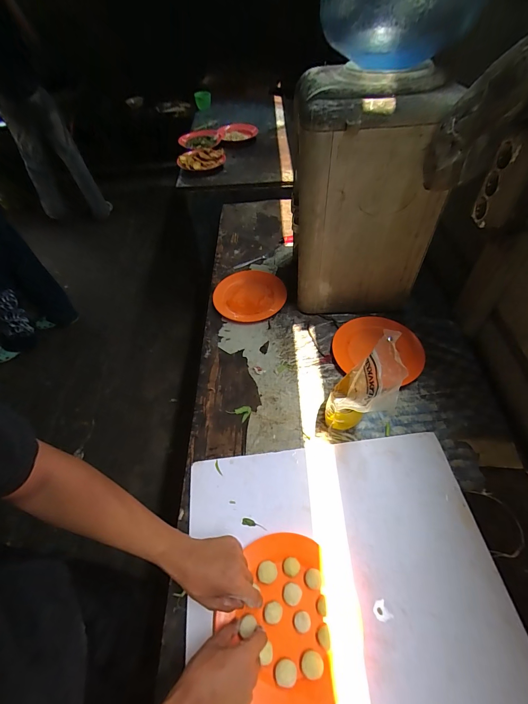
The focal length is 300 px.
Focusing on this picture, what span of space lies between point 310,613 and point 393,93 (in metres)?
0.937

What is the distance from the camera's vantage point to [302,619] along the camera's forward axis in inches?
18.64

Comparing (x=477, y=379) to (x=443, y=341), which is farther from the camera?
(x=443, y=341)

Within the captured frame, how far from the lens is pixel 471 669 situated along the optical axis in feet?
1.445

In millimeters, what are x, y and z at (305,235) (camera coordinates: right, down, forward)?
(96, -274, 712)

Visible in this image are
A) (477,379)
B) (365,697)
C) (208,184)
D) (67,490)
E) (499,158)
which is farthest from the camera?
(208,184)

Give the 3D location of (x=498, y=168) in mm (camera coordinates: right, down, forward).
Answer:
(427, -335, 555)

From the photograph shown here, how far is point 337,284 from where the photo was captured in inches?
31.90

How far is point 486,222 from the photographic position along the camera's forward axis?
618 mm

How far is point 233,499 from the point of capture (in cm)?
59.6

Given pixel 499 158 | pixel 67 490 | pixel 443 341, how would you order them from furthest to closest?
1. pixel 443 341
2. pixel 499 158
3. pixel 67 490

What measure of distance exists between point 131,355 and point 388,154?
156.7 centimetres

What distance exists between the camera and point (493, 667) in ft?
1.439

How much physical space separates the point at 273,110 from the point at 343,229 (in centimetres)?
99.9

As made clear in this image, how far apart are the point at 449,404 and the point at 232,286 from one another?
668 millimetres

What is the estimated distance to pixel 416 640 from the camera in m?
0.467

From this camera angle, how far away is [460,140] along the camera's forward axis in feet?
1.784

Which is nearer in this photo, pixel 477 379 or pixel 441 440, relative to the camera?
pixel 441 440

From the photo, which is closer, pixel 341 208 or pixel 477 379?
pixel 341 208

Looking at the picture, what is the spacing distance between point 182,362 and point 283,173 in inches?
40.89

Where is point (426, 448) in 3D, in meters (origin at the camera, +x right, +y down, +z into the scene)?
(0.342, 0.203, 0.641)

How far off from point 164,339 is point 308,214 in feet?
4.413

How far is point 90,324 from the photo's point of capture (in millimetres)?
1965
